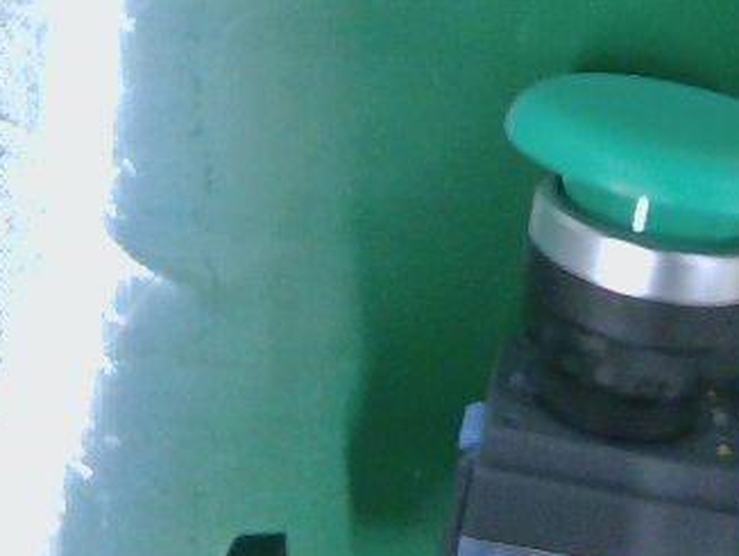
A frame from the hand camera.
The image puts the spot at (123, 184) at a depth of 148 mm.
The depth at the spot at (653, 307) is 119 mm.
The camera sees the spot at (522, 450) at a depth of 125 mm.
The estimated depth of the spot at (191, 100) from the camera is 142 mm.
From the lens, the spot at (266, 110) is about 141 mm away.
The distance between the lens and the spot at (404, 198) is 141 mm.
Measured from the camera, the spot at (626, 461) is 123 mm away.
